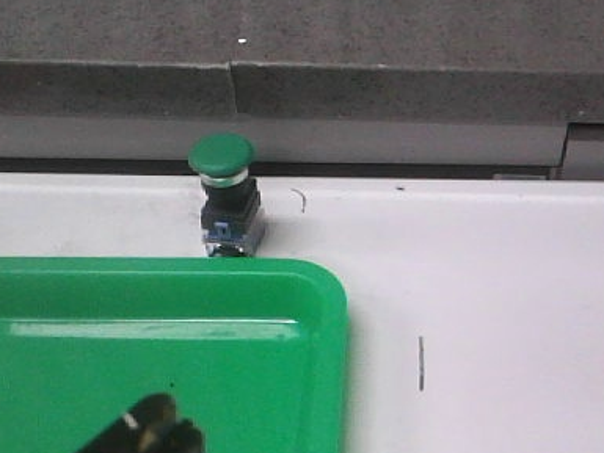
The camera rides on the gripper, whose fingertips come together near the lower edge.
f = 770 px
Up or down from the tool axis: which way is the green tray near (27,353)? In the gripper frame, the vertical direction toward the green tray near (27,353) is down.
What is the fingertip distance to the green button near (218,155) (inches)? About 14.4 inches.
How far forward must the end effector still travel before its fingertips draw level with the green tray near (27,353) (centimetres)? About 28.7 centimetres.
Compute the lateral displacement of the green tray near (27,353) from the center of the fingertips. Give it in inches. Looks like 8.4 inches to the left.
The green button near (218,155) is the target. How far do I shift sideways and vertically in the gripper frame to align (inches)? The gripper should go 4.4 inches to the left and 1.9 inches down.
